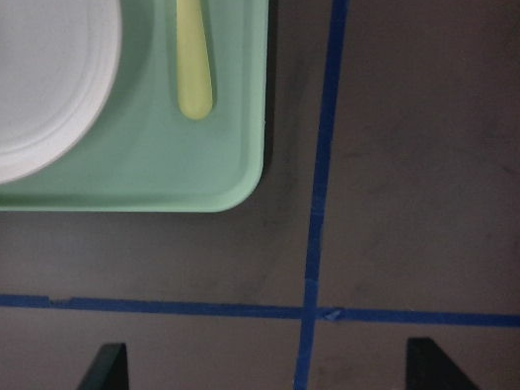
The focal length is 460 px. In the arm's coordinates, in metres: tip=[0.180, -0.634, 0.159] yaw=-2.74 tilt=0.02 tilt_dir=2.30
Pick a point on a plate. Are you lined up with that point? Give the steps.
Plate: pixel (40, 19)
Going straight down, the gripper lands at: (247, 238)
Gap right in the image ~ -0.127 m
Gap up in the image ~ 0.148 m
Image right, in the arm's axes = (cos(yaw), sin(yaw)) = (cos(-2.74), sin(-2.74)) = (-0.920, -0.391)
Image up, in the arm's axes = (-sin(yaw), cos(yaw)) = (0.391, -0.920)
Move = gap right * image right + gap up * image up = -0.127 * (-0.920, -0.391) + 0.148 * (0.391, -0.920) = (0.175, -0.087) m
New position = tip + move = (0.180, -0.634) + (0.175, -0.087) = (0.355, -0.721) m
Length of the move = sqrt(0.175**2 + (-0.087)**2) = 0.195 m
Lined up (within 0.02 m)? 0.195 >= 0.02, so no
